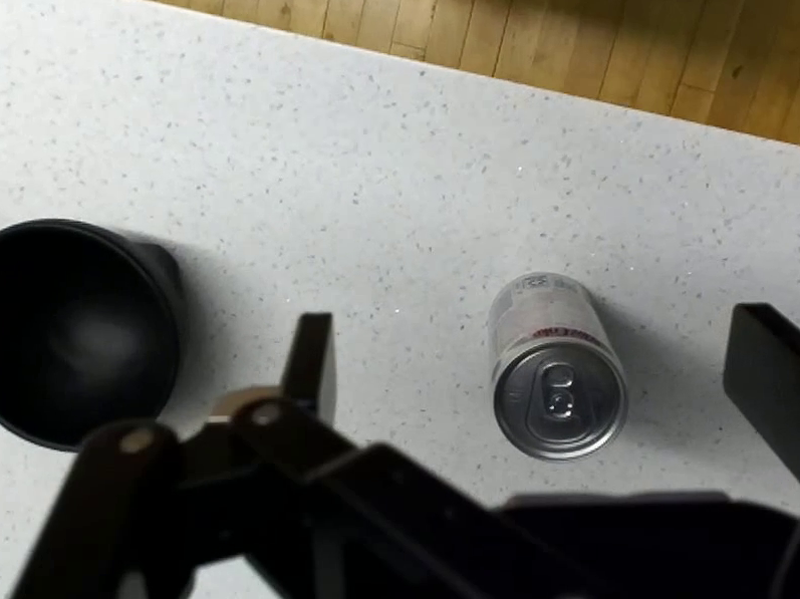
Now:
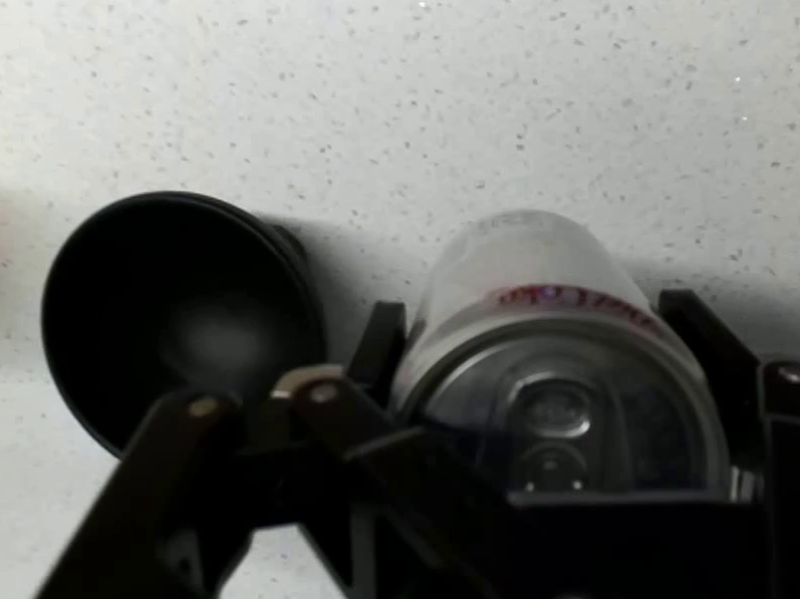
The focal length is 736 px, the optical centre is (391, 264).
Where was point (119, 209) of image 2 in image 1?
[22, 230]
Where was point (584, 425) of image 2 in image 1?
moved
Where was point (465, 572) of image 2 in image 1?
on the gripper
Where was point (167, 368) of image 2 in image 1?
[54, 355]
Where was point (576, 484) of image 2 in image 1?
moved
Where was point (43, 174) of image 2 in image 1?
out of view
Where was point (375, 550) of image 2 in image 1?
on the gripper
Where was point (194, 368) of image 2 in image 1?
[77, 355]
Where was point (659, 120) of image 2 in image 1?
[460, 194]
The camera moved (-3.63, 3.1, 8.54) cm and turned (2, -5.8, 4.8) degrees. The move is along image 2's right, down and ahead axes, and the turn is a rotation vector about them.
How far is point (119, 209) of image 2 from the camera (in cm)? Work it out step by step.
In image 1: (22, 230)
Lens distortion: small
Without the rotation = (22, 230) rotated by (-2, 5.8, -4.8) degrees = (111, 283)
Parallax in y = 283 - 209 = 74 px
Pixels from centre = 283 - 264 = 19 px
Depth = (focal length * move down - pixels from centre * move ahead) / parallax = (736 * 3.1 - 19 * 8.54) / 74 = (2281.6 - 162.26) / 74 = 2119.34 / 74 = 28.6 cm
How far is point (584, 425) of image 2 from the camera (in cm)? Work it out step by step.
In image 1: it moved, so can't triangulate
Depth by eye: about 11.6 cm
